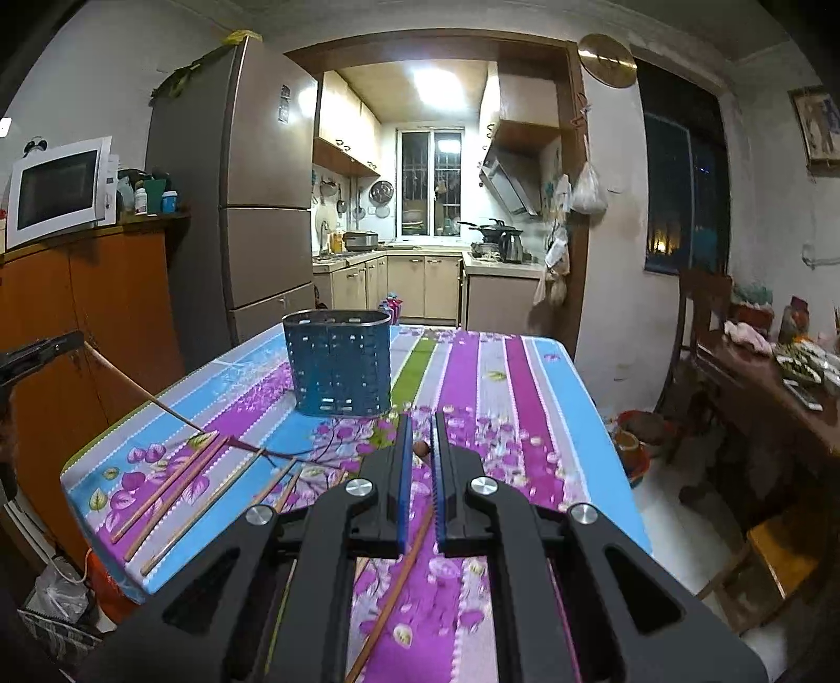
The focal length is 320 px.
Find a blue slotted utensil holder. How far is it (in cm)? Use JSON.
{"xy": [339, 352], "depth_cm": 42.0}
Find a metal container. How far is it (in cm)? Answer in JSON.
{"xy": [354, 240], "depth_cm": 308.8}
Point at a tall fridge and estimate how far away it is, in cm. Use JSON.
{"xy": [231, 143], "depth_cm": 77.5}
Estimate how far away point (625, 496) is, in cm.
28.8
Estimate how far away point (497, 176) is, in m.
2.460
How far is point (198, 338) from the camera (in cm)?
103.0
